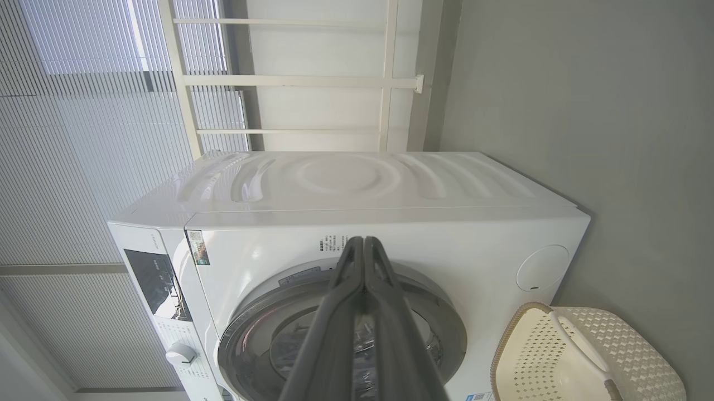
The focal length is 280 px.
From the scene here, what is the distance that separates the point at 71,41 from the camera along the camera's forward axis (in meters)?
0.985

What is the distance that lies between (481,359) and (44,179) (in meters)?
1.842

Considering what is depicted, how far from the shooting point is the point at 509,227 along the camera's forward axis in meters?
0.434

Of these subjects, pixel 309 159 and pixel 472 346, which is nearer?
pixel 472 346

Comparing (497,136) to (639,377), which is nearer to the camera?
(639,377)

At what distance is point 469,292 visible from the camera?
48.7cm

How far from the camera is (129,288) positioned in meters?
1.481

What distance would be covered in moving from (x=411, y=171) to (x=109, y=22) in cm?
125.6

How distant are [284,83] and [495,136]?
2.486ft

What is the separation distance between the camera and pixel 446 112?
3.287 ft

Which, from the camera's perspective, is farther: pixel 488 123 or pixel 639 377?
pixel 488 123

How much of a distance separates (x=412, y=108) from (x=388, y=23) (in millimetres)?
332

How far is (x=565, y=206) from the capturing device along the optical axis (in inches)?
18.80

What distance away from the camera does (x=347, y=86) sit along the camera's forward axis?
105.8cm

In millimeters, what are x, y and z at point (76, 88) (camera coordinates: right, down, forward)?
(-1120, -453, 1055)

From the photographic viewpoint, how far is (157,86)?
1.084 meters

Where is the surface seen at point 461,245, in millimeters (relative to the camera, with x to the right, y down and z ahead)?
(175, 75, 442)

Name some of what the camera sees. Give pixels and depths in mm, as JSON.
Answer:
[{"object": "machine", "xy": [391, 183], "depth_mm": 552}, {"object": "white railing", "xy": [290, 81], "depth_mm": 1029}]
